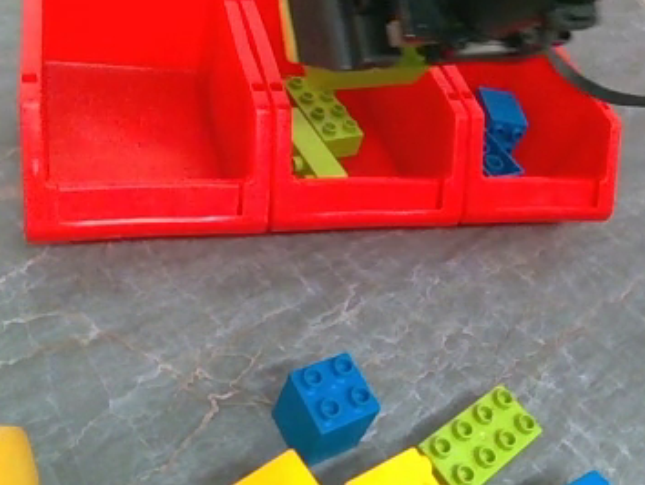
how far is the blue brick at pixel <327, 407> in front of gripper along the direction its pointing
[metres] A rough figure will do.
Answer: 0.17 m
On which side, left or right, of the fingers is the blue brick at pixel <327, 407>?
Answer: left
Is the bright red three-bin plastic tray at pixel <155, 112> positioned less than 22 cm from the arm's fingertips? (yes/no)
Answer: no
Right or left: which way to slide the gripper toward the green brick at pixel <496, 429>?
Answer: right
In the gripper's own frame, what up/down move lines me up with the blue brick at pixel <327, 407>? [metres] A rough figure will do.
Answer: down: 0.15 m
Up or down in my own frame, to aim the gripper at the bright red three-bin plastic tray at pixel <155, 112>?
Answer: down
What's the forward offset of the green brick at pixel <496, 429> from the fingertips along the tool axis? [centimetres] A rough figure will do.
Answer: 20 cm
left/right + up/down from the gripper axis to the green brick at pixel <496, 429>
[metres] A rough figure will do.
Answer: right: 0.06 m, then down: 0.19 m
